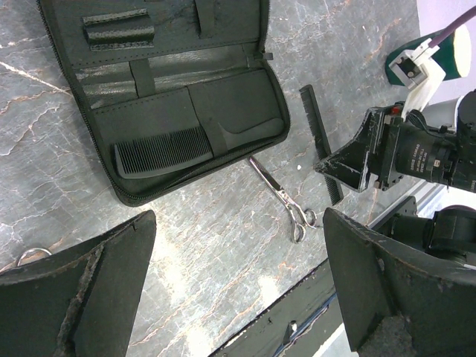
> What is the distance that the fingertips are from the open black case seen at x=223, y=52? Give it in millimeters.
Around 220 millimetres, I'd say.
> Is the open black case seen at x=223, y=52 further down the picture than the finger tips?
No.
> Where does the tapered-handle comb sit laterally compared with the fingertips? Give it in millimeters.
71 millimetres to the left.
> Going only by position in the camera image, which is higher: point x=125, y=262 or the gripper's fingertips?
The gripper's fingertips are higher in the camera image.
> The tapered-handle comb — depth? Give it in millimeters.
Maybe 271 millimetres.
